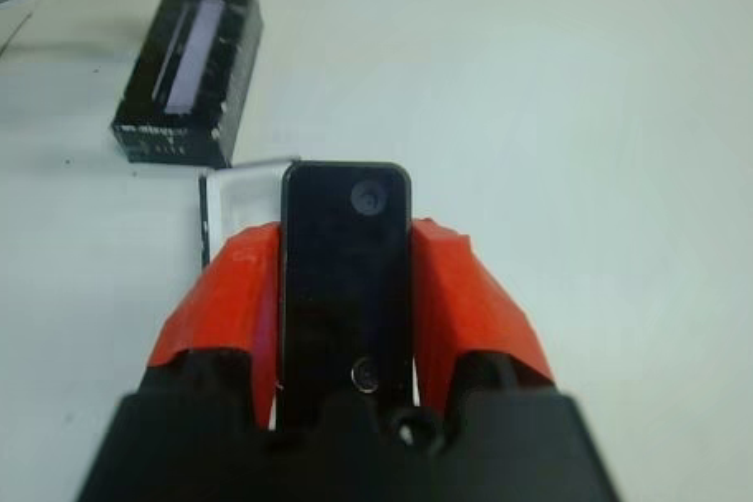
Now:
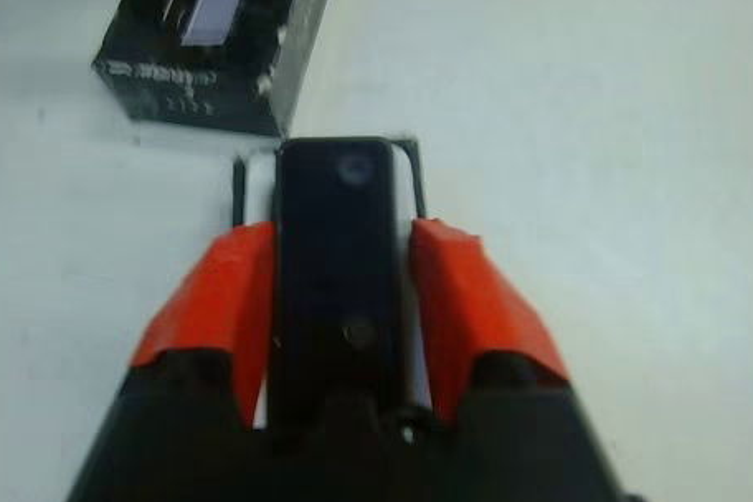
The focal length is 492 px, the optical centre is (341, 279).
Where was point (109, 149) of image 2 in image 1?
[115, 182]
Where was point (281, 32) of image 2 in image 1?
[223, 105]
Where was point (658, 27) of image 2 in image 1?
[449, 91]
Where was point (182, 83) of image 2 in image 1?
[166, 135]
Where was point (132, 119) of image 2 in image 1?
[131, 161]
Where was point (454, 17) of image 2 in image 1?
[330, 92]
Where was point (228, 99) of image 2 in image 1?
[195, 144]
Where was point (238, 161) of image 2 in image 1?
[202, 177]
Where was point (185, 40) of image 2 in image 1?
[167, 111]
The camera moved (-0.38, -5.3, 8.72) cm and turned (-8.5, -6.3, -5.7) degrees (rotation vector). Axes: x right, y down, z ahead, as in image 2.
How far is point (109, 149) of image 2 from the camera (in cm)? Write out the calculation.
Match in image 1: (115, 182)
Lens distortion: small
Corrected for the turn = (115, 182) rotated by (8.5, 6.3, 5.7) degrees = (184, 90)
Parallax in x = 184 - 109 = 75 px
Pixels from centre = 184 - 341 = -157 px
Depth = (focal length * move right - pixels from centre * move ahead) / parallax = (492 * (-0.38) - (-157) * 8.72) / 75 = (-186.96 - (-1369.04)) / 75 = 1182.08 / 75 = 15.8 cm
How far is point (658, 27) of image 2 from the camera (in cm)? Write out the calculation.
Match in image 1: (449, 91)
Lens distortion: small
Corrected for the turn = (449, 91) rotated by (8.5, 6.3, 5.7) degrees = (542, 9)
Parallax in x = 542 - 658 = -116 px
Pixels from centre = 542 - 341 = 201 px
Depth = (focal length * move right - pixels from centre * move ahead) / parallax = (492 * (-0.38) - 201 * 8.72) / (-116) = (-186.96 - 1752.72) / (-116) = -1939.68 / (-116) = 16.7 cm
